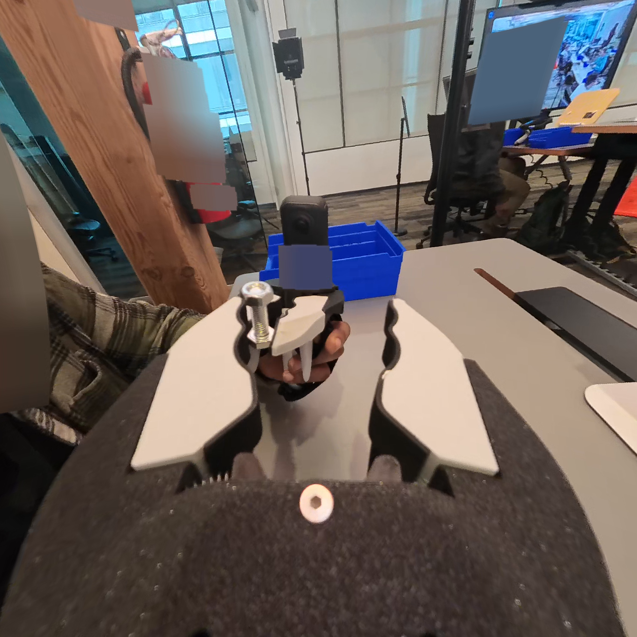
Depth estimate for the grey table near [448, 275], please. Roughly 24.0 inches
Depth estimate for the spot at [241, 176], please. Roughly 116.2 inches
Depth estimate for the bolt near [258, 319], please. Roughly 6.3 inches
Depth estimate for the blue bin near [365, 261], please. Roughly 19.9 inches
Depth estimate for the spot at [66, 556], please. Roughly 1.8 inches
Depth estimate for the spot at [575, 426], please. Roughly 11.9 inches
